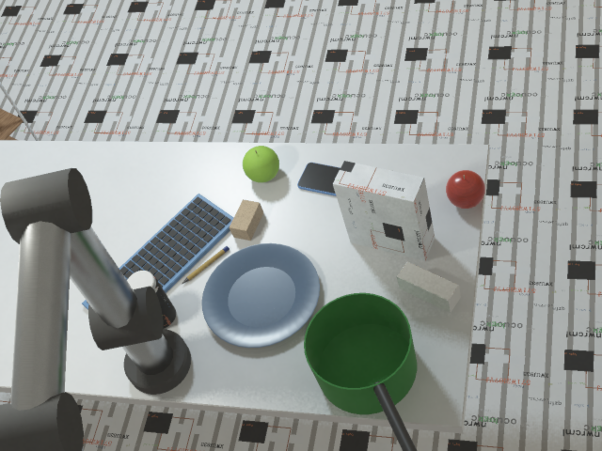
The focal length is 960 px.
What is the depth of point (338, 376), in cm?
185.3
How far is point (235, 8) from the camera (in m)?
3.56
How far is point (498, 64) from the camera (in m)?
3.13
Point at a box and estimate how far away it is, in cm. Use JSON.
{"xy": [246, 220], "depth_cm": 207.3}
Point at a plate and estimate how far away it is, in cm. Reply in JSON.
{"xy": [261, 295], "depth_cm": 199.6}
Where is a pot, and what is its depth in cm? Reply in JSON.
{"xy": [363, 357], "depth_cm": 186.4}
